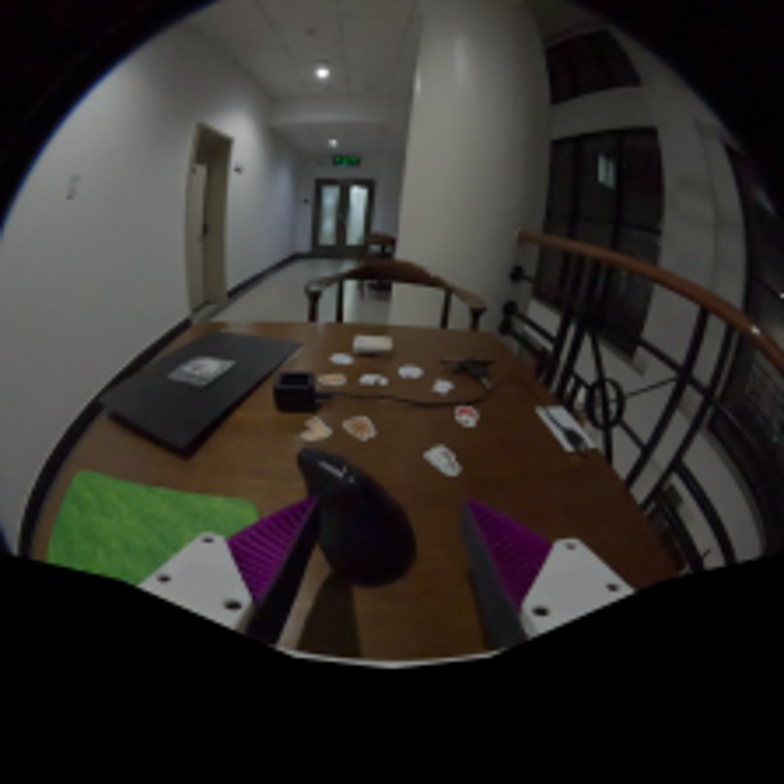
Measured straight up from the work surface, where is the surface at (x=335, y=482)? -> 6.4 cm
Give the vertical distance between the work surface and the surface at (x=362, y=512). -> 4.9 cm
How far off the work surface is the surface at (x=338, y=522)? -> 3.9 cm
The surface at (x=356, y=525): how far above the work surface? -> 4.0 cm
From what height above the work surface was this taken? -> 21.6 cm
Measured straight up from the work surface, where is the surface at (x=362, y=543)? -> 2.8 cm
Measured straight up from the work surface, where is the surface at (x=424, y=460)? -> 0.0 cm
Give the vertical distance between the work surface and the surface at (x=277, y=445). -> 0.0 cm
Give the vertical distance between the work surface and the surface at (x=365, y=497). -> 5.8 cm
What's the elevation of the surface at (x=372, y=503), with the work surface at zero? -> 5.3 cm
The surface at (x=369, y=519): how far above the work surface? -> 4.4 cm
